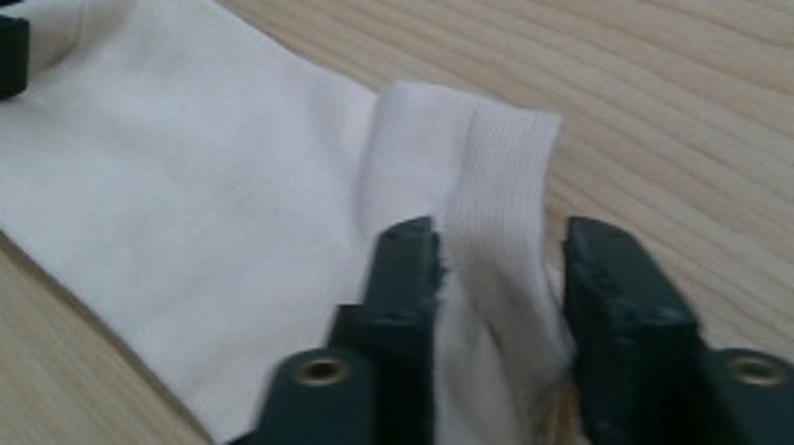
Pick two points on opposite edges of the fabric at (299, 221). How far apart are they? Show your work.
Actual size ≈ 8.0 cm
Endpoints: (153, 371), (434, 85)
Apparent size = √((434 - 153)² + (371 - 85)²) = 401 px
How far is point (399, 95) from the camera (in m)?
0.14
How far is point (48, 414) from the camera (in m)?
0.13
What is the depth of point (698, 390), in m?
0.07
